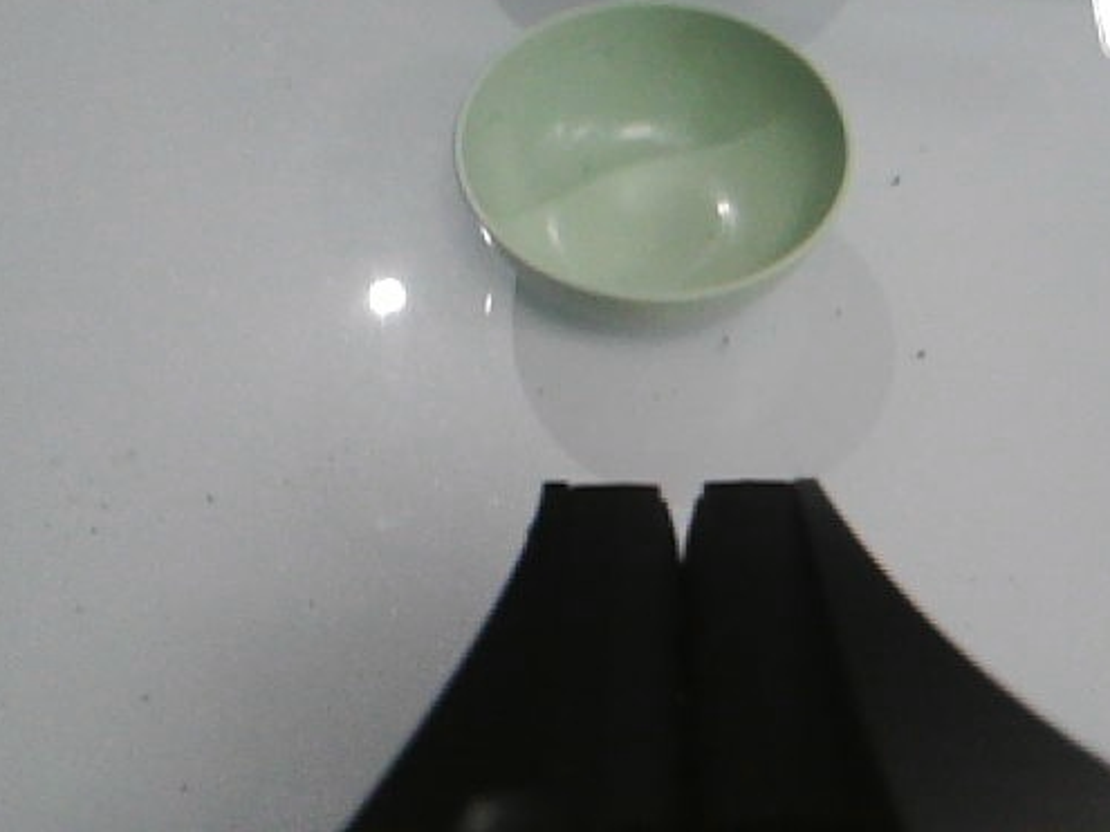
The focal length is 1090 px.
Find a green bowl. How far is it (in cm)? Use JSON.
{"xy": [651, 153], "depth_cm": 43.3}
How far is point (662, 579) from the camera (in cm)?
9.2
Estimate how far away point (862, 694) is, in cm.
7.7
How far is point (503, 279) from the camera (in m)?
0.400
